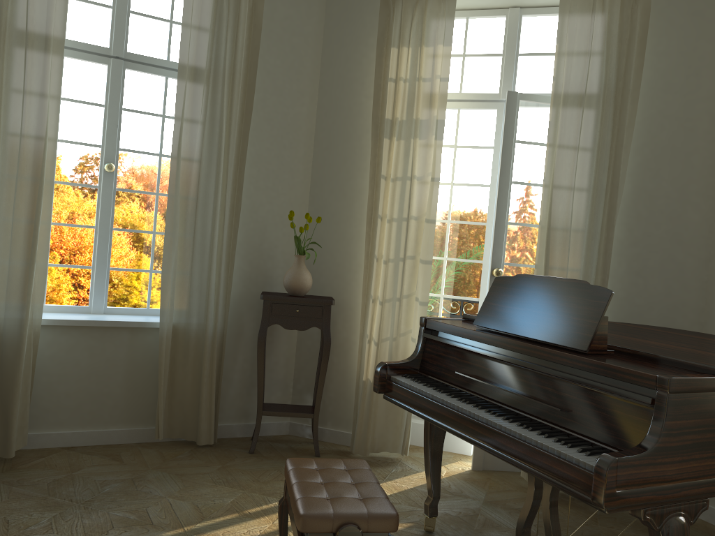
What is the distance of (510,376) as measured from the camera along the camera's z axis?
2.68 meters

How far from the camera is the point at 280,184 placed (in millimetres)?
4710

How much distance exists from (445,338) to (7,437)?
2.72 meters

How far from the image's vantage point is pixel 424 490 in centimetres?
393

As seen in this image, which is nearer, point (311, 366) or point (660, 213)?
point (660, 213)

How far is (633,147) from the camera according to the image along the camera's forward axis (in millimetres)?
4092

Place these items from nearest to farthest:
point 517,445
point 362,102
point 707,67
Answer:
point 517,445, point 707,67, point 362,102

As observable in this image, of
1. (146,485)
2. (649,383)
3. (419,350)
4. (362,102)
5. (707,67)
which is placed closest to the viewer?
(649,383)

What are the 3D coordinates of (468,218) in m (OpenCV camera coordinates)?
(0.85, -0.38, 4.75)

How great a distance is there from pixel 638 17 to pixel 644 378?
280 centimetres

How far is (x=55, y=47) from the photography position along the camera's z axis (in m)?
3.83

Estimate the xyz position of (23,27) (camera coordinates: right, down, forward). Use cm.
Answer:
(-202, -146, 375)

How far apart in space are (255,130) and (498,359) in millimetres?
2713

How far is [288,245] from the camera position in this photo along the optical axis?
15.7 ft

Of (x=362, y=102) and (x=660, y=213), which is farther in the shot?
(x=362, y=102)

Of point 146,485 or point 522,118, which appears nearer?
point 146,485

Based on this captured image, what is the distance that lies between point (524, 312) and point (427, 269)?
5.28 ft

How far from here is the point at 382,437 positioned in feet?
14.8

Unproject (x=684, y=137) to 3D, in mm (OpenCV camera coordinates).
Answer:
(2111, -845, 3996)

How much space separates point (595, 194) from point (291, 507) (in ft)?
9.11

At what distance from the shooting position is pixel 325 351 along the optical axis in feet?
14.3

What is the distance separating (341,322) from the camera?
4734mm

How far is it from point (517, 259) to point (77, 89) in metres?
3.32
